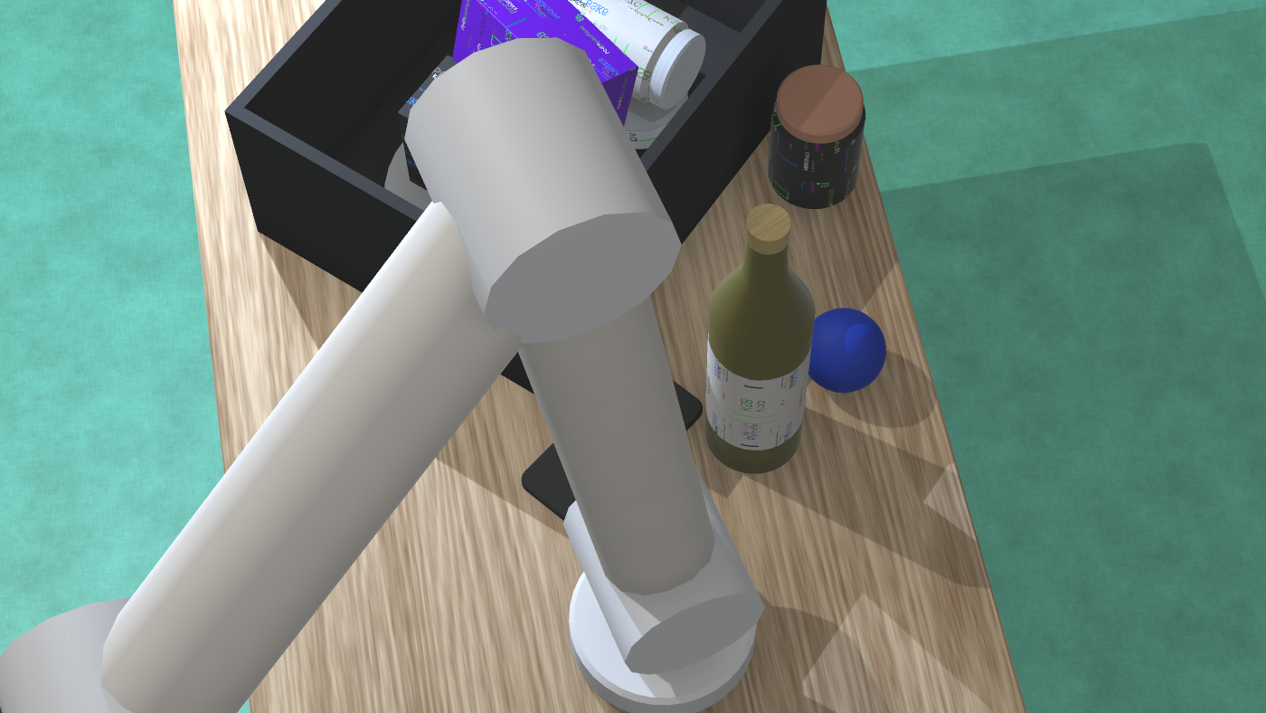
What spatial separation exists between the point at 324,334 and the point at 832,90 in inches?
17.79

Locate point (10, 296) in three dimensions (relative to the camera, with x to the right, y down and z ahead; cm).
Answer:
(-73.3, -7.1, 276.0)

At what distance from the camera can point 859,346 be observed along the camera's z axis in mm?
1805

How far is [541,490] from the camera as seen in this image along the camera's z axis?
180.7cm

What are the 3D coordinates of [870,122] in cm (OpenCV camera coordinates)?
(29.1, -28.6, 287.0)

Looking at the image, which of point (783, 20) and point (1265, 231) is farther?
point (1265, 231)

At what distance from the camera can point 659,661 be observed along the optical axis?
1640mm

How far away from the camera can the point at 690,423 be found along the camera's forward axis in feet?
6.03

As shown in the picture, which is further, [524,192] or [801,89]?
[801,89]

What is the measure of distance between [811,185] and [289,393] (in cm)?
78.5

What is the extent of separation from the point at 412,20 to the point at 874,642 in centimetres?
65.3

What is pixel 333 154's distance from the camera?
1962mm

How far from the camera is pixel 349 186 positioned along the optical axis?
176.1 centimetres

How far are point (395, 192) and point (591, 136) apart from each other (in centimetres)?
79.8

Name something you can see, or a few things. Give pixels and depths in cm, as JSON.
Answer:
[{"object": "ball", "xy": [845, 350], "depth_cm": 180.3}, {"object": "bottle", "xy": [759, 352], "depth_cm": 165.8}]

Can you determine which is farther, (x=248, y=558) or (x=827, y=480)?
(x=827, y=480)

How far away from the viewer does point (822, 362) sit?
1811mm

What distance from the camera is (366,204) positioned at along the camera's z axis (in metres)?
1.77
